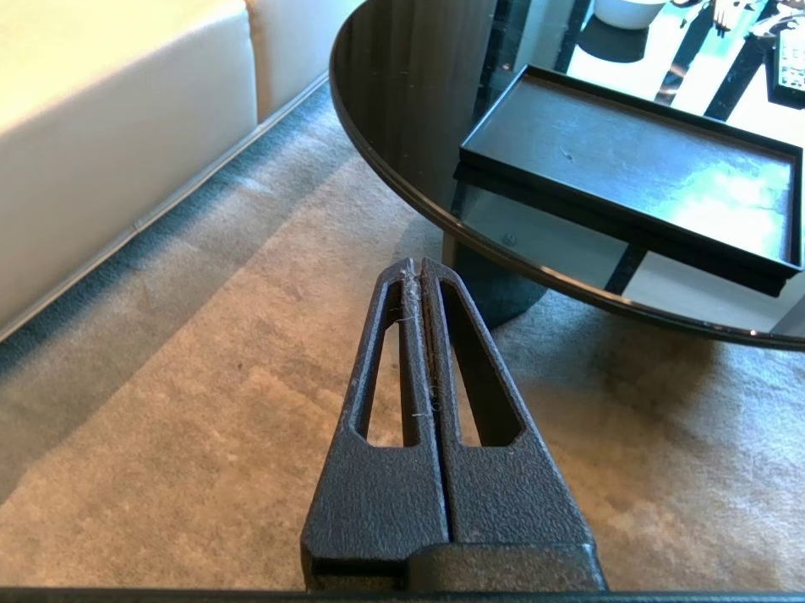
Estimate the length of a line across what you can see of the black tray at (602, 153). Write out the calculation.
True size ≈ 36.3 cm
Edge pixels: (488, 111), (802, 227)
Apparent size = sqrt((802 - 488)^2 + (227 - 111)^2) = 335 px
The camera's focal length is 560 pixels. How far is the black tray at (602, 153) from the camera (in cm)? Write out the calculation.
Distance = focal length * true size / apparent size = 560 * 36.3 / 335 = 60.7 cm
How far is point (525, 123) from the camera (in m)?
0.679
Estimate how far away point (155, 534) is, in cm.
77.5
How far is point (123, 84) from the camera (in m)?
0.816
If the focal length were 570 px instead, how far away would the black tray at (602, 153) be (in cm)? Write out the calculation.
Distance = focal length * true size / apparent size = 570 * 36.3 / 335 = 61.8 cm
